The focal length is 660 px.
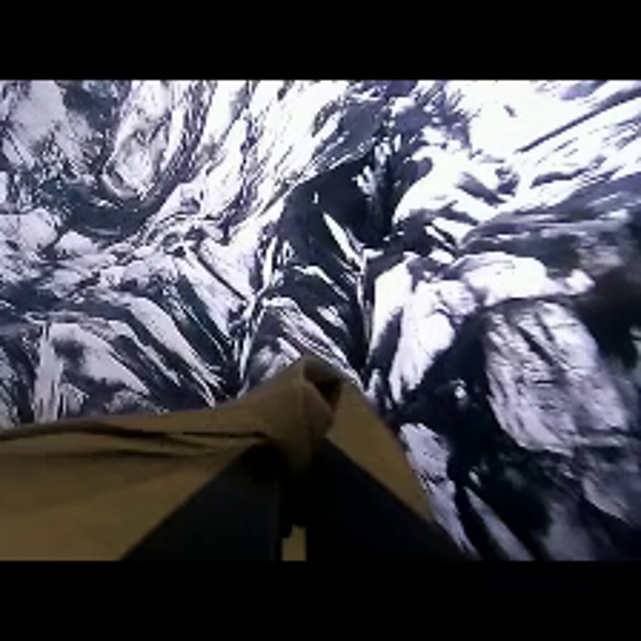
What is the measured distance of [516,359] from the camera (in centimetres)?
33.9

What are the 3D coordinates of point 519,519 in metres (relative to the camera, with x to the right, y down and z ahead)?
(0.129, 0.088, 0.355)

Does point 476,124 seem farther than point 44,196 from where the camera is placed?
No

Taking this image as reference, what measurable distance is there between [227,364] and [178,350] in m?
0.04

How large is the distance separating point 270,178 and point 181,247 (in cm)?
7.0

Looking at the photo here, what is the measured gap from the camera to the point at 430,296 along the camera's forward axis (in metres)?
0.35

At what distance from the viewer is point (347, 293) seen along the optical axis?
36.6cm

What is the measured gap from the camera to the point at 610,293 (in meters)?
0.32

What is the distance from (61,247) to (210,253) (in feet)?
0.36

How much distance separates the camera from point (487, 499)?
1.179ft

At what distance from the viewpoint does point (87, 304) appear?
0.44 m

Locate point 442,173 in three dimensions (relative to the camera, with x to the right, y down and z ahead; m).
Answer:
(0.083, -0.094, 0.338)

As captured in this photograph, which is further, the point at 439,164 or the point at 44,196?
the point at 44,196

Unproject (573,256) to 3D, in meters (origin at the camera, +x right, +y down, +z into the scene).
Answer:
(0.143, -0.049, 0.322)

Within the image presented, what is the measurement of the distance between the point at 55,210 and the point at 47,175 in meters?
0.02

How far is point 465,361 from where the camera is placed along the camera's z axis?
1.145 feet

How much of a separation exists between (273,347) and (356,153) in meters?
0.12

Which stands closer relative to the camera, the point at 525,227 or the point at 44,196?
the point at 525,227

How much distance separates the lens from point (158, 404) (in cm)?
43.1

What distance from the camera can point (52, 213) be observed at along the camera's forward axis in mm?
432

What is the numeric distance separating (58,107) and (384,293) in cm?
23.7
